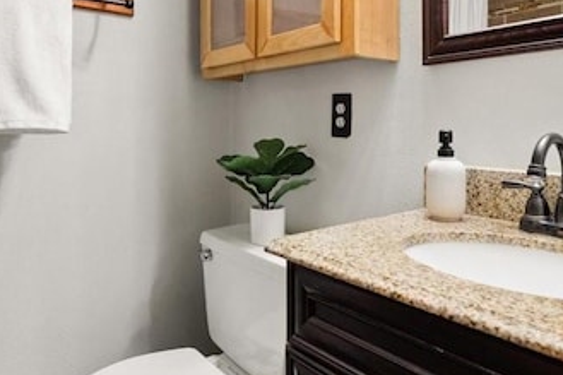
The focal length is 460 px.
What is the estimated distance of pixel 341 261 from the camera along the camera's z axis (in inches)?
29.5

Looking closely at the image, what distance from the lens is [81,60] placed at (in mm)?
1451

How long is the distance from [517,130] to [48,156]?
1.32 metres

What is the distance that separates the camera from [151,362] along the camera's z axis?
1.41 metres

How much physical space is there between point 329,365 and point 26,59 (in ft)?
3.47

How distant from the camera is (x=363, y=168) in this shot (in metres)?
1.33

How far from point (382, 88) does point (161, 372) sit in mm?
1001

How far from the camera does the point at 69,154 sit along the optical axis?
1469 mm

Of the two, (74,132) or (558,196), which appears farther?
(74,132)

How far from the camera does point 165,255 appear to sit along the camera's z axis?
171cm

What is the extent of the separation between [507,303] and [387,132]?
75cm

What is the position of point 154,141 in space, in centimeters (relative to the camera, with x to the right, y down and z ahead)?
(-45, -17, 164)

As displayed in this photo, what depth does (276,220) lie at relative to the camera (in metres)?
1.38

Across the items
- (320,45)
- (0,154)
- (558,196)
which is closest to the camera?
(558,196)

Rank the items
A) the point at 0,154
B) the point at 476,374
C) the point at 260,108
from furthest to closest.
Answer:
the point at 260,108, the point at 0,154, the point at 476,374

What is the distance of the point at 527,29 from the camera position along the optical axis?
940 mm

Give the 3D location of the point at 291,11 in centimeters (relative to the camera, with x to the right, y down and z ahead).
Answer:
(3, -50, 123)

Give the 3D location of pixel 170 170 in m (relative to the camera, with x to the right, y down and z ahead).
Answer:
(-0.40, -0.07, 1.69)

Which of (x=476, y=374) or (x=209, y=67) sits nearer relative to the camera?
(x=476, y=374)

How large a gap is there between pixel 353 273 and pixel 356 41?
0.63 m

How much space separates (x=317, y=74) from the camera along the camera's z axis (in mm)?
1448

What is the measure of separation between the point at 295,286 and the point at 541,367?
42 centimetres
